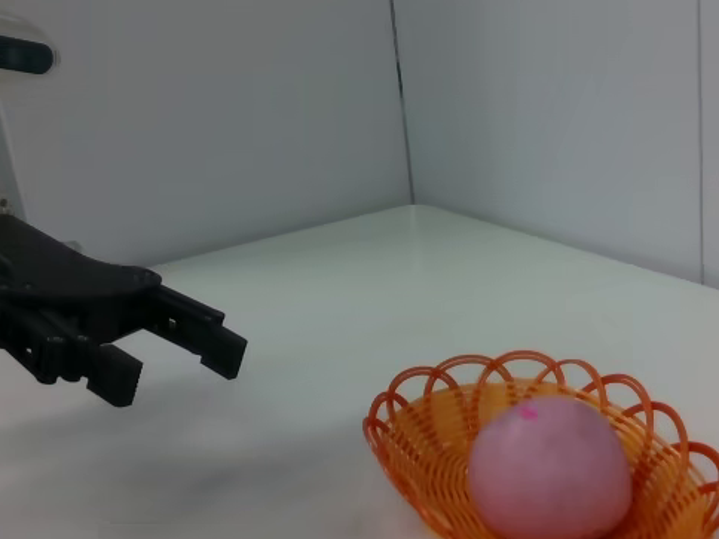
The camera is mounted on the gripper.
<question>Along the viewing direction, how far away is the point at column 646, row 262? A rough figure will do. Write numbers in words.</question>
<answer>Twenty-seven inches</answer>
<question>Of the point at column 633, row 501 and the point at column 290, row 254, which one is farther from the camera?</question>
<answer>The point at column 290, row 254</answer>
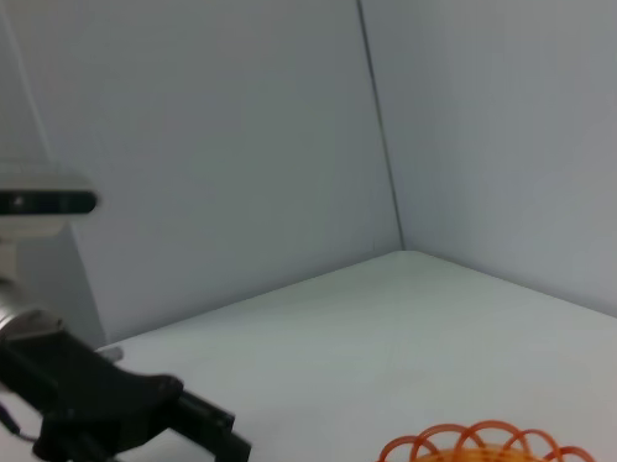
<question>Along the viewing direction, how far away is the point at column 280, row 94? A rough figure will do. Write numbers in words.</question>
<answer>Thirty-five inches</answer>
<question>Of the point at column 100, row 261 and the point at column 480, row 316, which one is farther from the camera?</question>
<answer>The point at column 100, row 261</answer>
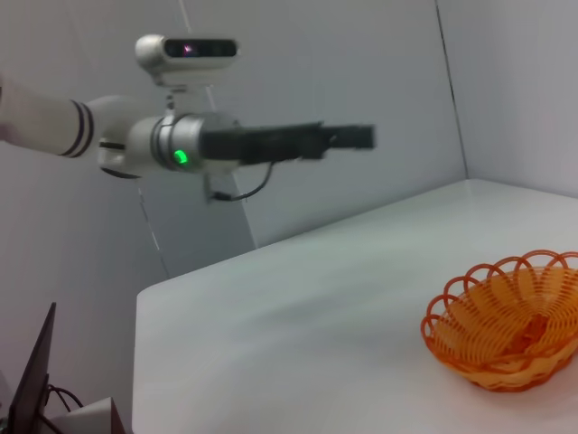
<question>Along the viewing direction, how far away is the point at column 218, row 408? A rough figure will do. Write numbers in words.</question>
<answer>Nineteen inches</answer>
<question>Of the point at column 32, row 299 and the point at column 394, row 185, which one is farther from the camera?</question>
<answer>The point at column 32, row 299</answer>
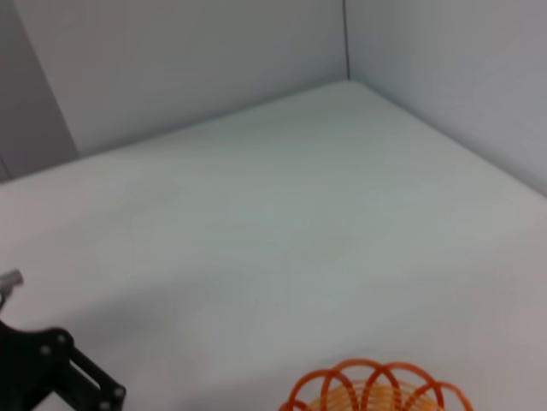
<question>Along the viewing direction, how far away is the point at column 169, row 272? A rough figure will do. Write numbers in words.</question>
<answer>Nineteen inches</answer>
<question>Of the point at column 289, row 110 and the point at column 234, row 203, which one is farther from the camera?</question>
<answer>The point at column 289, row 110</answer>
